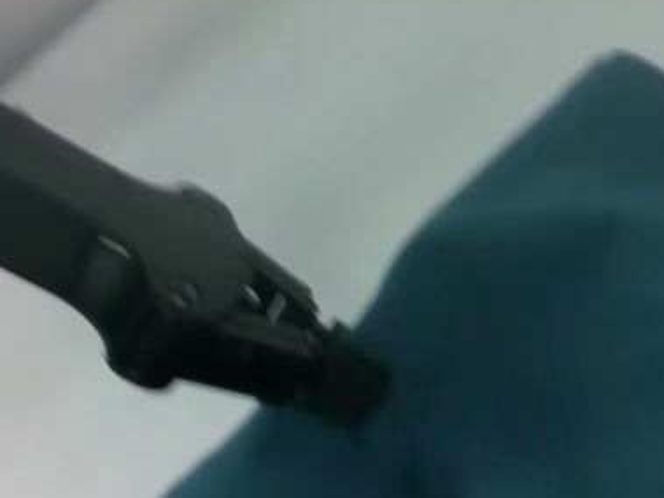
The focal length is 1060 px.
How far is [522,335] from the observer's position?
338mm

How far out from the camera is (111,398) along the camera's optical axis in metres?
0.42

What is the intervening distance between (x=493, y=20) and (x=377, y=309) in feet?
0.52

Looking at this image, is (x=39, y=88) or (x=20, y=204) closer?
(x=20, y=204)

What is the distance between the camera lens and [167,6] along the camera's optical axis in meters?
0.62

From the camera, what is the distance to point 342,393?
0.34 m

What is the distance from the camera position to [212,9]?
0.59 m

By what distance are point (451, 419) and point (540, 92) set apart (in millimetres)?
152

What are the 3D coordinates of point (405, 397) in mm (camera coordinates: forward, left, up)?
(345, -24, -49)

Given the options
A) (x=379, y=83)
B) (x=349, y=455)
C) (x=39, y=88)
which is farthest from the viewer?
(x=39, y=88)

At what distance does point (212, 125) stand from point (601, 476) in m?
0.29

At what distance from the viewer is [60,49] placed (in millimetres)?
646

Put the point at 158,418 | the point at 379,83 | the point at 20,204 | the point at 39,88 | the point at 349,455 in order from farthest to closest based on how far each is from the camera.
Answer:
1. the point at 39,88
2. the point at 379,83
3. the point at 158,418
4. the point at 349,455
5. the point at 20,204

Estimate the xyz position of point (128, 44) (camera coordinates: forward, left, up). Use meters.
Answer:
(0.608, 0.112, 0.113)

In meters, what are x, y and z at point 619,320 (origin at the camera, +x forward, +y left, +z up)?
(0.323, -0.089, -0.022)

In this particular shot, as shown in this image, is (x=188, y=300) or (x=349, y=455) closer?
(x=188, y=300)

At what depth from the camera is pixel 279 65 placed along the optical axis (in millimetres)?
522

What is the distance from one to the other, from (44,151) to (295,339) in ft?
0.29

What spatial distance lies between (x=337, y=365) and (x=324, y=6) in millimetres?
255

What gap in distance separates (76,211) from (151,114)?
266 mm

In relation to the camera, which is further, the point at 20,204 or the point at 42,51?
the point at 42,51

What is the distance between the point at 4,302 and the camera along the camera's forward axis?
50.5cm

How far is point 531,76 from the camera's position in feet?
1.40
